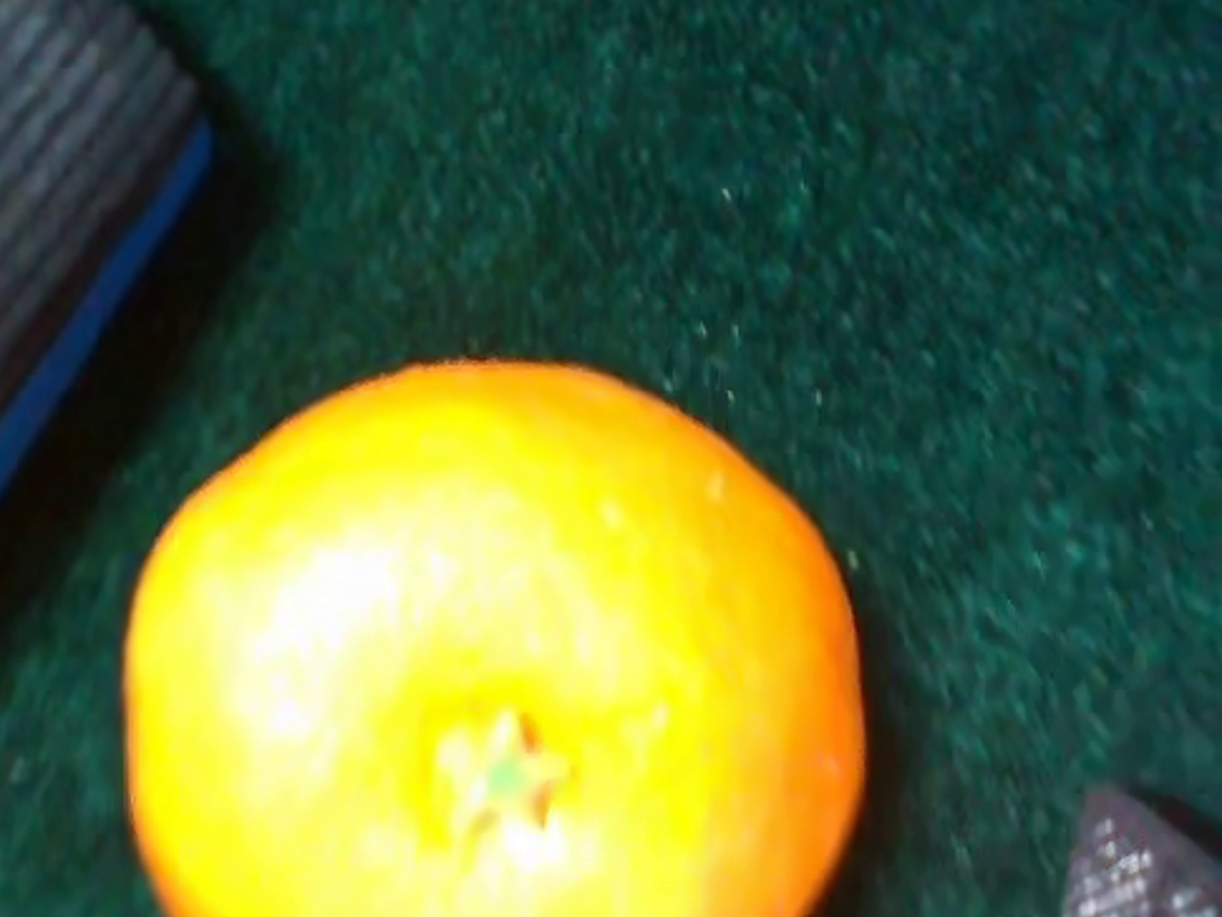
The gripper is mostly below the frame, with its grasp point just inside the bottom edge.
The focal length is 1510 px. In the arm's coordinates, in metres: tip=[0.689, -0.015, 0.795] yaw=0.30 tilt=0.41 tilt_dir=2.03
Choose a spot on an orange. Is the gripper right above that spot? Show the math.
Orange: pixel (495, 724)
Where the gripper would land: (477, 876)
Gap right in the picture ≈ 0.001 m
Gap up in the picture ≈ 0.013 m
Picture right, in the arm's axes = (cos(yaw), sin(yaw)) = (cos(0.30), sin(0.30)) = (0.955, 0.296)
Picture up, in the arm's axes = (-sin(yaw), cos(yaw)) = (-0.296, 0.955)
Move = gap right * picture right + gap up * picture up = 0.001 * (0.955, 0.296) + 0.013 * (-0.296, 0.955) = (-0.003, 0.013) m
Target = tip + move = (0.689, -0.015) + (-0.003, 0.013) = (0.686, -0.002) m
Length of the move = sqrt((-0.003)^2 + 0.013^2) = 0.013 m
Lined up (within 0.02 m)? 0.013 < 0.02, so yes
